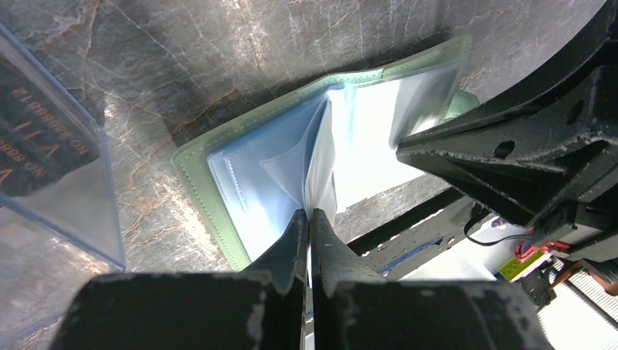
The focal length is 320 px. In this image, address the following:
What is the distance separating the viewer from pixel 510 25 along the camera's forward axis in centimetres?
18.4

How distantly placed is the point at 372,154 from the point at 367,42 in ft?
0.233

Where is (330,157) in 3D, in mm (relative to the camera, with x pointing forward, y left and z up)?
(167, -8, 10)

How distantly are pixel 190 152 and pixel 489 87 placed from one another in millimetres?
198

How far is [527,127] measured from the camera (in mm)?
115

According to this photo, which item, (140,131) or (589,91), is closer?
(589,91)

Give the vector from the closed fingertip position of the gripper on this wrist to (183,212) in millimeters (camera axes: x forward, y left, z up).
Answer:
(8, 64, 0)

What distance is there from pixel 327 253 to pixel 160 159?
8.5 centimetres

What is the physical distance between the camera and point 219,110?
13.1 cm

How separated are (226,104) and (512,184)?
136 mm

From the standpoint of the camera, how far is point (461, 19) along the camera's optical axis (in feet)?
0.532

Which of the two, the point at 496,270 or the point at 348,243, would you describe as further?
the point at 496,270

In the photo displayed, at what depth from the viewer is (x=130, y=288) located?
3.3 centimetres

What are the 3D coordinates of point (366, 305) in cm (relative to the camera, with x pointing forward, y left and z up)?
(3.2, -0.5, -1.3)

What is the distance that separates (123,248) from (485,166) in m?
0.182

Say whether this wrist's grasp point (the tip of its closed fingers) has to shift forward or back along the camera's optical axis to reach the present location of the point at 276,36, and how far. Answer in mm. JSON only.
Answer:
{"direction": "back", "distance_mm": 28}

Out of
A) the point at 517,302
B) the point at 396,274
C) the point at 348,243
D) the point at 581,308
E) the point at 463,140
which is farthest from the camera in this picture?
the point at 581,308

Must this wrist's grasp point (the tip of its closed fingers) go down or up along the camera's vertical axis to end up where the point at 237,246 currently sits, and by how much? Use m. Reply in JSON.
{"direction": "down", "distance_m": 0.024}

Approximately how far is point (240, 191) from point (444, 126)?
4.38 inches

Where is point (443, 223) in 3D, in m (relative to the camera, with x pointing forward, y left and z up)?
(0.342, -0.140, -0.051)

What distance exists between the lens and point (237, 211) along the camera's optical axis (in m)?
0.172

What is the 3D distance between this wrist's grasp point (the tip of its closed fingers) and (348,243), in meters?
0.142

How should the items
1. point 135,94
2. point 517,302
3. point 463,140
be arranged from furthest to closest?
point 463,140 → point 135,94 → point 517,302

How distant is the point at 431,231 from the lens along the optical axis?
1.123 feet

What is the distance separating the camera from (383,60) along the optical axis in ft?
0.511

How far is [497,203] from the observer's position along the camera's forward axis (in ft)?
0.538
